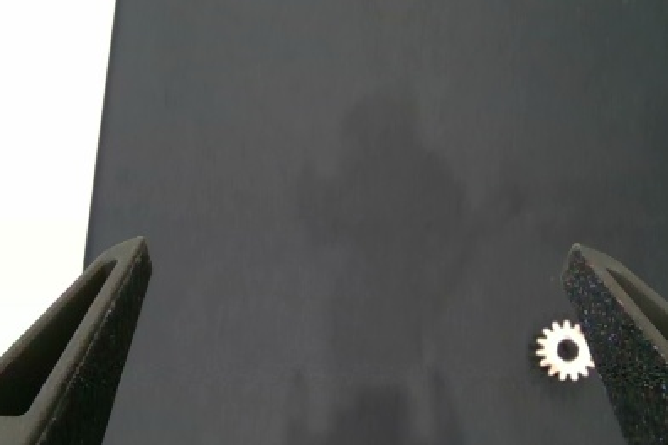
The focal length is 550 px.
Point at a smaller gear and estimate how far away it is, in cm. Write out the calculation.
Location: (565, 356)
Opposite edges: (552, 325), (572, 380)
Apparent size = √((572 − 552)² + (380 − 325)²) = 59 px
Physical size ≈ 4.2 cm
Depth = focal length × physical size ÷ apparent size = 550 × 4.2 ÷ 59 = 39.2 cm
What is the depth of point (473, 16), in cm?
46.2
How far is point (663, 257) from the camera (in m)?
0.41
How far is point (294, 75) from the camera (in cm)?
47.5
